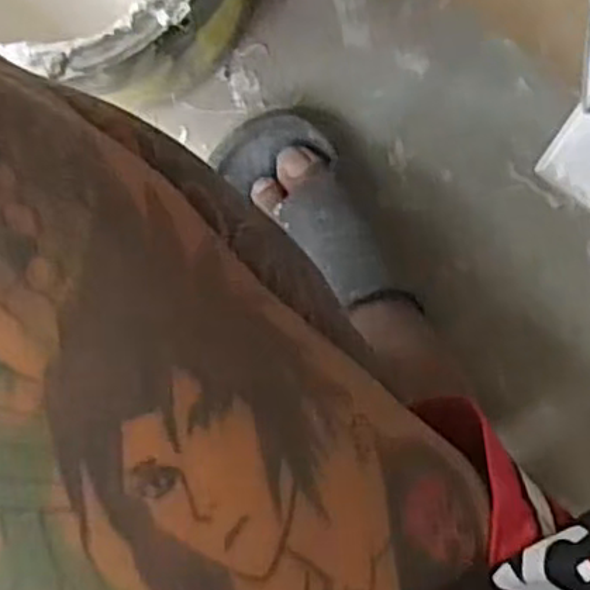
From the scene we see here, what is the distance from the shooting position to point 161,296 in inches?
9.17

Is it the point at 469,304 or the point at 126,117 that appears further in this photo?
the point at 469,304

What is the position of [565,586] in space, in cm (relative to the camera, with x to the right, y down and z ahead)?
(8.6, 9.3, 28.3)

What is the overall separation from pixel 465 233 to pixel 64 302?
41.8cm

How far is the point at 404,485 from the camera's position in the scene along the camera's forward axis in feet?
0.934

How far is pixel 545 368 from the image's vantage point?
1.985ft

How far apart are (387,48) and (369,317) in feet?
0.619

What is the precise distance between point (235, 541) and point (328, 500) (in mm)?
32

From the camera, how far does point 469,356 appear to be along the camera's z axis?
1.995 feet

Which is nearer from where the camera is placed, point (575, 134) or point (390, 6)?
point (575, 134)

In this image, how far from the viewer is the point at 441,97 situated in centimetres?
58.3

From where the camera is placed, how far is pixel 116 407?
0.731 ft

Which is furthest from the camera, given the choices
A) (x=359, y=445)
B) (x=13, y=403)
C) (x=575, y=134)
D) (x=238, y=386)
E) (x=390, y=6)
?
(x=390, y=6)

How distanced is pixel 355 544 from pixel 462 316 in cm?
35.7

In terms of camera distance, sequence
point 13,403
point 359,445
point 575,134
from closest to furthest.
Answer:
point 13,403
point 359,445
point 575,134

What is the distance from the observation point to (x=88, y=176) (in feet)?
0.756

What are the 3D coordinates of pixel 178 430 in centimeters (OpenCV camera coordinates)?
(-2.9, 3.4, 23.2)

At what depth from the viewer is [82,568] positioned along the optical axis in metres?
0.221

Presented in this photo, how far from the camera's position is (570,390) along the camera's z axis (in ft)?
1.981

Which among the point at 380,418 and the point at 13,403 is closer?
the point at 13,403

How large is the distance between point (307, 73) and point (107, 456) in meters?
0.403

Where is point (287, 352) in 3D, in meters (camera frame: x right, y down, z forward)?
(-0.002, 0.017, 0.264)

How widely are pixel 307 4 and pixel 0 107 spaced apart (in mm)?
380
